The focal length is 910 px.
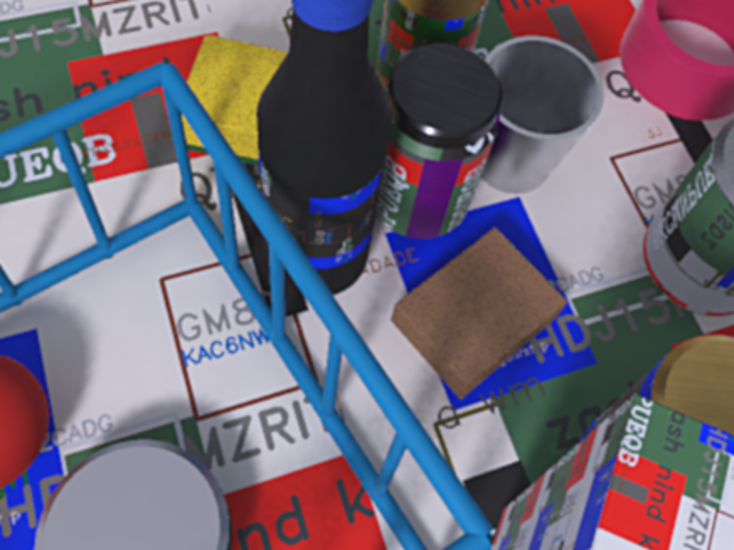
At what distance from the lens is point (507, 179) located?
528 millimetres

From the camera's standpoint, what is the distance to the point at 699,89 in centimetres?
55.1

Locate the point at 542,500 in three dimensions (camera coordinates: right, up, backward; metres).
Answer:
(0.071, -0.091, -0.372)

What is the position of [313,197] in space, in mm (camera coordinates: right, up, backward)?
(-24, 35, -404)

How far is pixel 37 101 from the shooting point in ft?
1.80

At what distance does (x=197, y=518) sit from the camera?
0.42 meters

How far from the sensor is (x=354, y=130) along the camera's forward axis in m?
0.37

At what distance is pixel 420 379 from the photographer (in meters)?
0.49

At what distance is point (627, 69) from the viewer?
586mm

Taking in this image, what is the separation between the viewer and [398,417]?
0.34m

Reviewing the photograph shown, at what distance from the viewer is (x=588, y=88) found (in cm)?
49.8

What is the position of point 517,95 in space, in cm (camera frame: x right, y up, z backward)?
(9.1, 10.8, -53.6)

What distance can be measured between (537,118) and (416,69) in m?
0.13
